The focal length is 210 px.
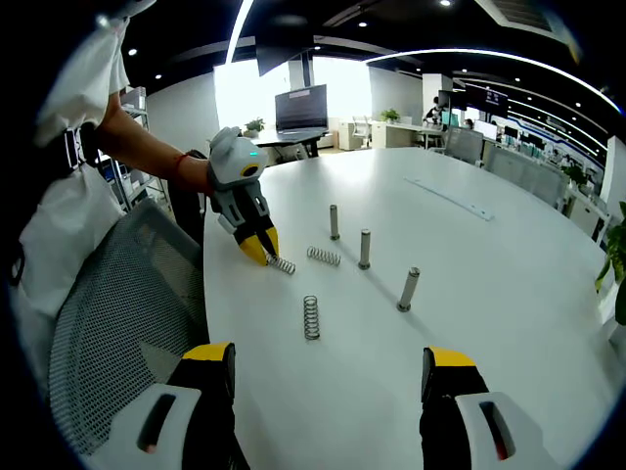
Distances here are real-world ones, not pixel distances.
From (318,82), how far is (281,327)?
4989 millimetres

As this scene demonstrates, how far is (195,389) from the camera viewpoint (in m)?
0.08

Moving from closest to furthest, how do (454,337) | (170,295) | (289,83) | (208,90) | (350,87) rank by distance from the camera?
(454,337), (170,295), (208,90), (289,83), (350,87)

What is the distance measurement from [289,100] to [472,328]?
3.785 ft

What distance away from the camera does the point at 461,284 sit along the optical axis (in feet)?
0.79

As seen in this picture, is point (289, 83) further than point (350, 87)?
No

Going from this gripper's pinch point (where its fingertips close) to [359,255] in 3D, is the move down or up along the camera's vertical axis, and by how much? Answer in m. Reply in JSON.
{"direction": "up", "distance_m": 0.054}

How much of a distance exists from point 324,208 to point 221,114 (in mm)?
4220

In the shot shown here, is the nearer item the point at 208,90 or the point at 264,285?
the point at 264,285

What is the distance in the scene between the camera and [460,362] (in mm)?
103

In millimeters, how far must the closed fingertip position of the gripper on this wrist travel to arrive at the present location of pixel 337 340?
81

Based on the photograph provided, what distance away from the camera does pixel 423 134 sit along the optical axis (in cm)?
324.6

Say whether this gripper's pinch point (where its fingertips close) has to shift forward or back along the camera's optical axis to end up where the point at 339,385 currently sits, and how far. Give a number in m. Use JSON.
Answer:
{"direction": "forward", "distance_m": 0.035}

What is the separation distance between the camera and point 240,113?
10.640 feet

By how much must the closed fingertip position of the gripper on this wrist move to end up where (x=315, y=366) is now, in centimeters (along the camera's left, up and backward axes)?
(1.2, -5.1, -5.2)

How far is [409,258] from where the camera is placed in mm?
290

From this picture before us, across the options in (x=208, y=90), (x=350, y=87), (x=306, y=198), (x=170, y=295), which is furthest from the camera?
(x=350, y=87)

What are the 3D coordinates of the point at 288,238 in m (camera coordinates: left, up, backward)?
(0.062, 0.019, -0.354)

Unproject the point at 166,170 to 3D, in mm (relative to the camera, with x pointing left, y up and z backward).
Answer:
(250, 125, -241)

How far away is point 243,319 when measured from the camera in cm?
22.5

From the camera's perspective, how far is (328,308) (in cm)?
23.3

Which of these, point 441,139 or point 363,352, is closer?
point 363,352

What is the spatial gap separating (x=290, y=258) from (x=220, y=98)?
14.442 feet

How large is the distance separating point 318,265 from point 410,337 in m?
0.16

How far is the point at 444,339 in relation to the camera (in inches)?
7.17

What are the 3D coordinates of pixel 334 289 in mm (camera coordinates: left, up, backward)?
(-13, -50, -257)

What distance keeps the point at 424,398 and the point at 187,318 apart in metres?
0.29
